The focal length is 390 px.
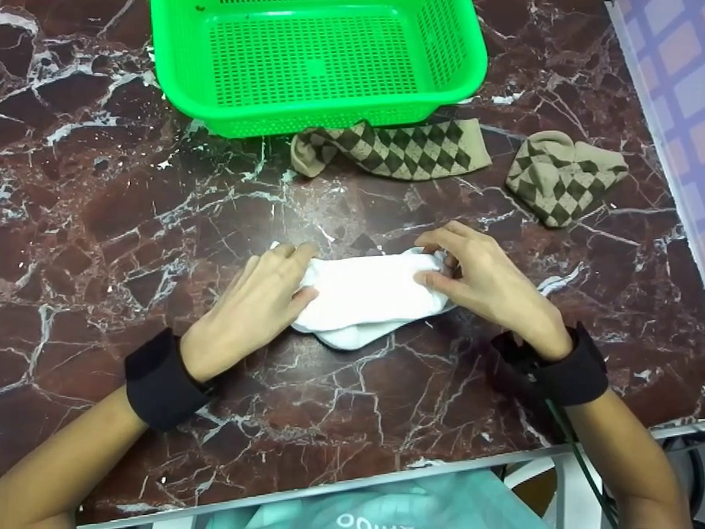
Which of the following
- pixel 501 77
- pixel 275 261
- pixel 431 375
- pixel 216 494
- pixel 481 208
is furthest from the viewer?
pixel 501 77

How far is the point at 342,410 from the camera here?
0.433 metres

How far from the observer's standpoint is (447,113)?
0.564 metres

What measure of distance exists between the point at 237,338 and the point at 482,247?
0.243m

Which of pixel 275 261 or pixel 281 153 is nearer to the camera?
pixel 275 261

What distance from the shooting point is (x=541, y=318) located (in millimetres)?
360

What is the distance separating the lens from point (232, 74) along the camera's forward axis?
51.8 centimetres

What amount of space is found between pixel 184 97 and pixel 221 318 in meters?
0.247

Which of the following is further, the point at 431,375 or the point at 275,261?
the point at 431,375

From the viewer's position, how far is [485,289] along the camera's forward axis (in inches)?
14.77

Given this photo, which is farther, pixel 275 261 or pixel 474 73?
pixel 474 73

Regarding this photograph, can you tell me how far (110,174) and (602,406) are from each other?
23.31 inches

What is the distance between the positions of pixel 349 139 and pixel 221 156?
0.553 ft

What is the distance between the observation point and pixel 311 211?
490 millimetres

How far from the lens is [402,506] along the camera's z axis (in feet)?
1.354

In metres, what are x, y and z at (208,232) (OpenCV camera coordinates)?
(-0.177, -0.039, 0.463)

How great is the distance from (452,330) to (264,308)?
0.252 m

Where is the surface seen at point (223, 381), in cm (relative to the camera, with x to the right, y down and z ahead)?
(-14.4, 13.1, 42.0)

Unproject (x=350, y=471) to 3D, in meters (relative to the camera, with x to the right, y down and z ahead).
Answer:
(-0.002, 0.227, 0.419)

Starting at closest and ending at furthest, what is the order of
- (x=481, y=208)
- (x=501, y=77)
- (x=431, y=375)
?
(x=431, y=375) → (x=481, y=208) → (x=501, y=77)

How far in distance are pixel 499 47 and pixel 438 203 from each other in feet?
0.941

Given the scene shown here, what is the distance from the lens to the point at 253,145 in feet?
1.652

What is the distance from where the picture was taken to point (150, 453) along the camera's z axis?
1.269 ft
